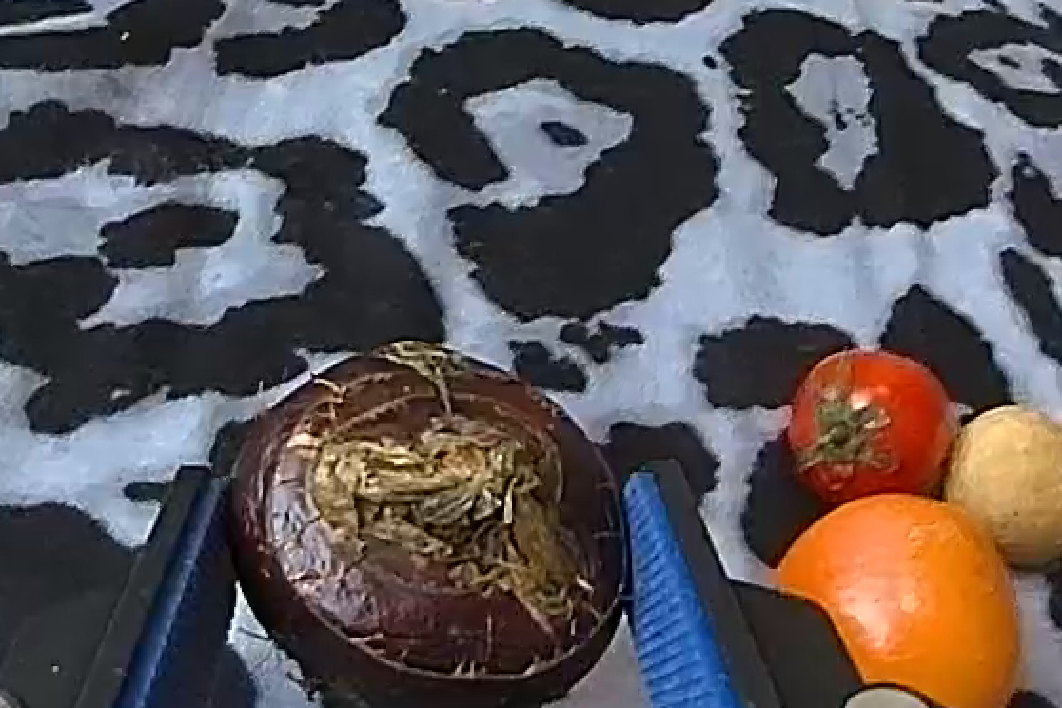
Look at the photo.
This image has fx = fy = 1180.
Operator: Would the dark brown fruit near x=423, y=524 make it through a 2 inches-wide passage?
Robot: Yes.
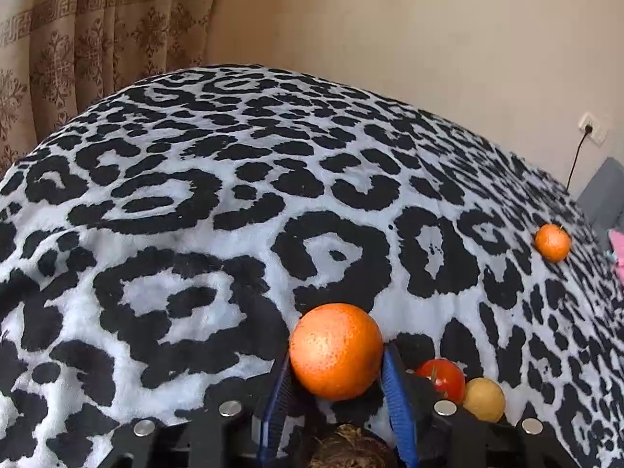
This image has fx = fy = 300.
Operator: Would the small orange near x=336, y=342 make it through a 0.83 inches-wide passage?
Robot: No.
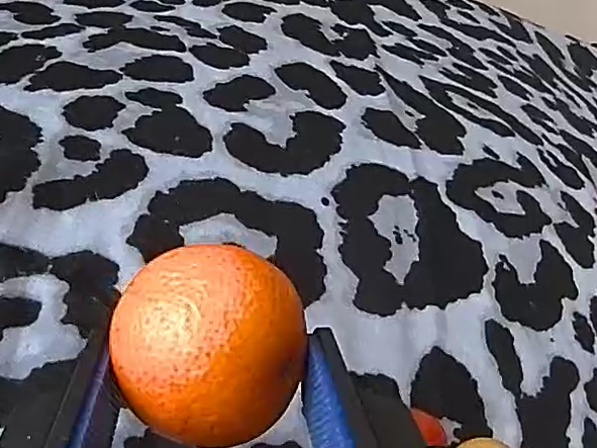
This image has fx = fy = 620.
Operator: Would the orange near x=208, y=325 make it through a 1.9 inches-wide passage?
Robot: Yes.
